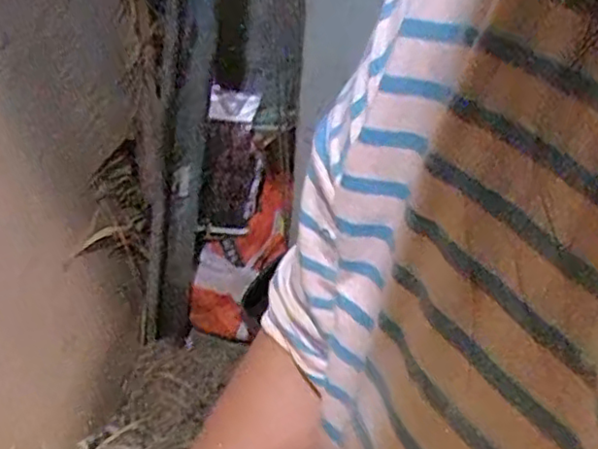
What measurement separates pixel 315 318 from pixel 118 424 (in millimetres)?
984

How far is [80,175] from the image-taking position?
121.2 cm

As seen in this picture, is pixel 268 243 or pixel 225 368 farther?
pixel 268 243

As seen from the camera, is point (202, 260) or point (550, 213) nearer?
point (550, 213)

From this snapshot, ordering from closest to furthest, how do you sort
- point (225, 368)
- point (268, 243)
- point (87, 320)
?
point (87, 320) → point (225, 368) → point (268, 243)

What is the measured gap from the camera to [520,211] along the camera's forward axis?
0.694 ft

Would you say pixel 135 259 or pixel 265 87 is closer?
pixel 135 259

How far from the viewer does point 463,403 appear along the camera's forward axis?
0.215m

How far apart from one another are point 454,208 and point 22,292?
0.976 metres

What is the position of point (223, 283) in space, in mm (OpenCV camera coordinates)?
(-168, 131, 1484)

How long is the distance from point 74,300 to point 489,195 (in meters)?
1.068

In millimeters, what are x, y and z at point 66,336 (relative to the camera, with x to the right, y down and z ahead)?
(-422, 203, 1185)

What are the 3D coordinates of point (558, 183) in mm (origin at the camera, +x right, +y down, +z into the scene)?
(75, -12, 205)

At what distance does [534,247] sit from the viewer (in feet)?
0.674

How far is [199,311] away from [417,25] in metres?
1.264

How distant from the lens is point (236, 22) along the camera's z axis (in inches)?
54.59

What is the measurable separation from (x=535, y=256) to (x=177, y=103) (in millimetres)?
1174

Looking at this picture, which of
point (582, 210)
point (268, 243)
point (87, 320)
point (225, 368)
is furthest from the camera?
point (268, 243)

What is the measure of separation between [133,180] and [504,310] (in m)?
1.178

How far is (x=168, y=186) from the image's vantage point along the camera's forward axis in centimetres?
133.5

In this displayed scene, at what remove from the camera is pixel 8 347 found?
108.8 centimetres

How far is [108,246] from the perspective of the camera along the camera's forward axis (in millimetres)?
1206

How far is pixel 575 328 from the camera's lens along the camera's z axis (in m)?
0.194
